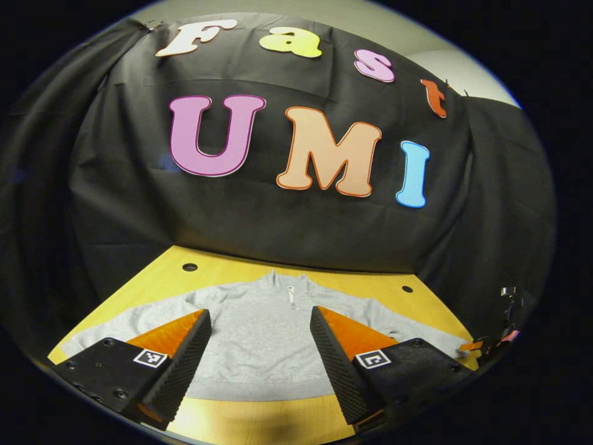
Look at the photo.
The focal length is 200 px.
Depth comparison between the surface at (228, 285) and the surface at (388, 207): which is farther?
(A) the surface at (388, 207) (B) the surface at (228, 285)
A
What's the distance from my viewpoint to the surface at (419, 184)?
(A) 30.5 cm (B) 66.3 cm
B
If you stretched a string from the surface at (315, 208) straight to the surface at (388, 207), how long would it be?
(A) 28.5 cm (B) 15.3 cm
A
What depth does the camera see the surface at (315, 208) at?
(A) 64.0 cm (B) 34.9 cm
A
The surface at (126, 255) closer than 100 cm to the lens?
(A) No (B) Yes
B
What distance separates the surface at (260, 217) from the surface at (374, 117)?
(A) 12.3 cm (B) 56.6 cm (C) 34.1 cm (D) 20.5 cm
B
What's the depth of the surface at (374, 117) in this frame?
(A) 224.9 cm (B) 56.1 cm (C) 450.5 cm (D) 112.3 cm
B
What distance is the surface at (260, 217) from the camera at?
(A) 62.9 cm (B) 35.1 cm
A
